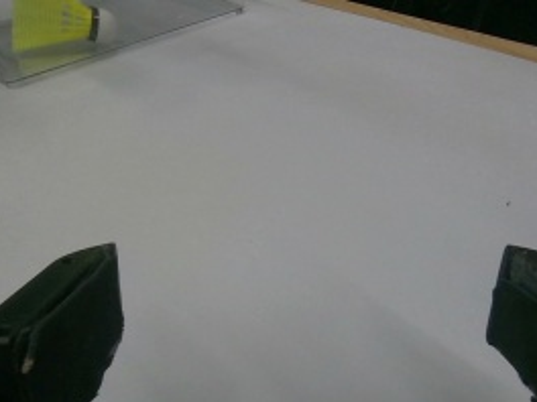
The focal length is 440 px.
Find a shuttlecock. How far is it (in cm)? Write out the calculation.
Pixel: (51, 23)
Endpoints: (13, 26), (112, 26)
Apparent span = 112 - 13 = 99 px
Real span ≈ 8.5 cm
Depth = focal length * real span / apparent span = 440 * 8.5 / 99 = 37.8 cm
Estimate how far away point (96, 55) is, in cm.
37.5
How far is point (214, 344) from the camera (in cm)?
16.8
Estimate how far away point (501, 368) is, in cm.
15.9
